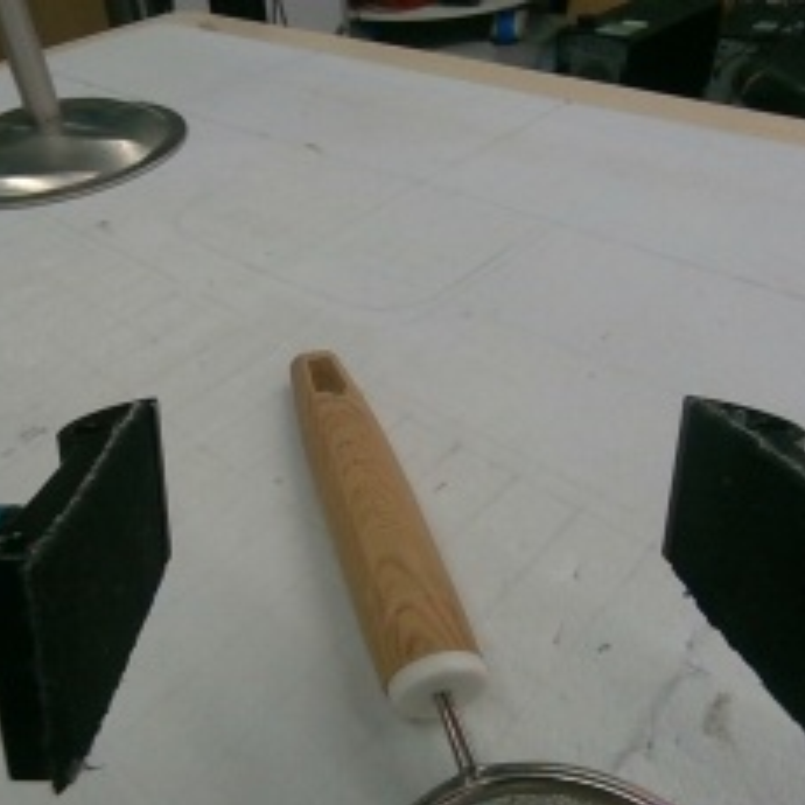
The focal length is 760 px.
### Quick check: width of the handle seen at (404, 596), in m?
0.020 m.

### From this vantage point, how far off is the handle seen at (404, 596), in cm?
15.6 cm.

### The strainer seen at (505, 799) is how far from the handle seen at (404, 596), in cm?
4.1 cm.

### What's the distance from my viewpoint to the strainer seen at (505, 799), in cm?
13.2 cm.

